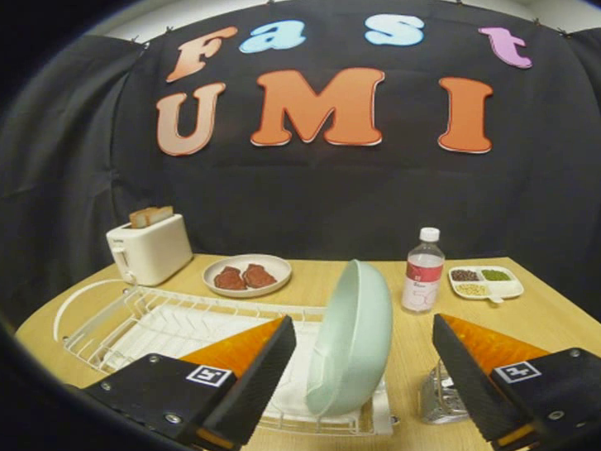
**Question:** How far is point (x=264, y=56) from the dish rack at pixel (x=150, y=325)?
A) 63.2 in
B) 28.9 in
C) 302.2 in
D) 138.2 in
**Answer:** B) 28.9 in

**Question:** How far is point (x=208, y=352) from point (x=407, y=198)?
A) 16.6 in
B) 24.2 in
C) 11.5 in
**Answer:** B) 24.2 in

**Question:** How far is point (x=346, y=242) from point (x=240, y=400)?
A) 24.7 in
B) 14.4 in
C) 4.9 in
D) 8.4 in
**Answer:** A) 24.7 in

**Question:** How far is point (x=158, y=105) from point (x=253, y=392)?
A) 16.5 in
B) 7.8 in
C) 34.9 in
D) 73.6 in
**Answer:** C) 34.9 in

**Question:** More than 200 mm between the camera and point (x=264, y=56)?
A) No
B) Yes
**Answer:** B) Yes

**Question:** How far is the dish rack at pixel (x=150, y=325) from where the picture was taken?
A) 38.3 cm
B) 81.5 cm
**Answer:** A) 38.3 cm

